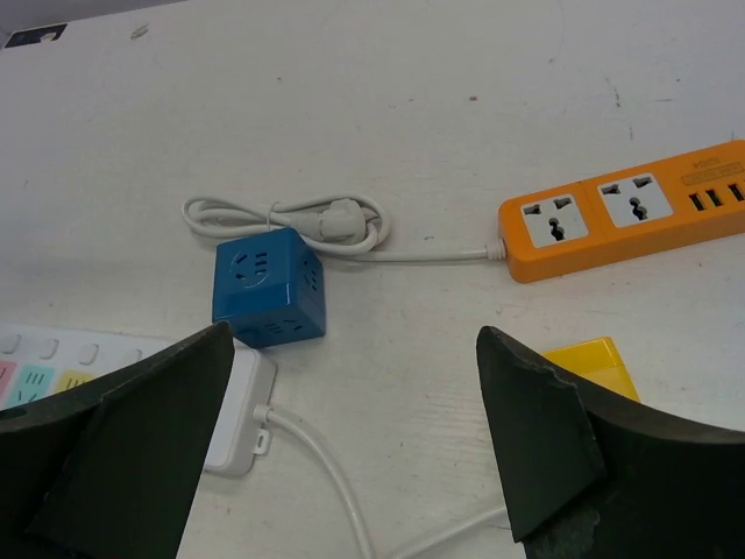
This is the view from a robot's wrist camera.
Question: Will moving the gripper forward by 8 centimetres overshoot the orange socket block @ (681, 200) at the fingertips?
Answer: No

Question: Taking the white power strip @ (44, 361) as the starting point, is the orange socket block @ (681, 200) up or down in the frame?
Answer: Up

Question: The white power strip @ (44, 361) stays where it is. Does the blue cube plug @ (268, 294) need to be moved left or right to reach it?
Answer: Left

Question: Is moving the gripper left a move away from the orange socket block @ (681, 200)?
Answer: Yes

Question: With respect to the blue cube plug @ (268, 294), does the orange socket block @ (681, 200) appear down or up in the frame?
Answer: Up

